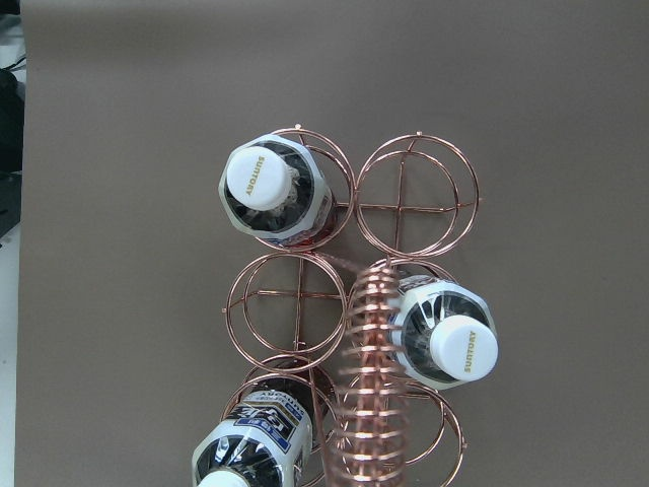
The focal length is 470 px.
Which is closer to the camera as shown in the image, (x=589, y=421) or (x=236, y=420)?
(x=236, y=420)

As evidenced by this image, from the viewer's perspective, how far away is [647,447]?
440 millimetres

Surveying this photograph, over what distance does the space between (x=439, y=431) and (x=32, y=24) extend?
0.558 m

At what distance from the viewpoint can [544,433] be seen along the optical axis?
1.462 ft

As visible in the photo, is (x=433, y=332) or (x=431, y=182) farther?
(x=431, y=182)

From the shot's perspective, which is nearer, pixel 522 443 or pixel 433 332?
pixel 433 332

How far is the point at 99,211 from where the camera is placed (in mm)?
465

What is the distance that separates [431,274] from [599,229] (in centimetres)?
16.0

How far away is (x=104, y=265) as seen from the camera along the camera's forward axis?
0.465m

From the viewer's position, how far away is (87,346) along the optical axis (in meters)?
0.468

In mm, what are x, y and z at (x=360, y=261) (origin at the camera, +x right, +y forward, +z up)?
(34, 452, -14)

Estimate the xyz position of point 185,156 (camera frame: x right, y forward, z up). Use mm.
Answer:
(-136, 459, 87)

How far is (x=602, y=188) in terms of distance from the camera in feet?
1.437

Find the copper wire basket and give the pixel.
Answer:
(371, 406)

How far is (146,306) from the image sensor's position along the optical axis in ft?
1.523

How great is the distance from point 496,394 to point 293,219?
0.286 m

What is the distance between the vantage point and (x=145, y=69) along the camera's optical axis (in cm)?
45.9

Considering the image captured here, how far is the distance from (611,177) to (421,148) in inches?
7.00
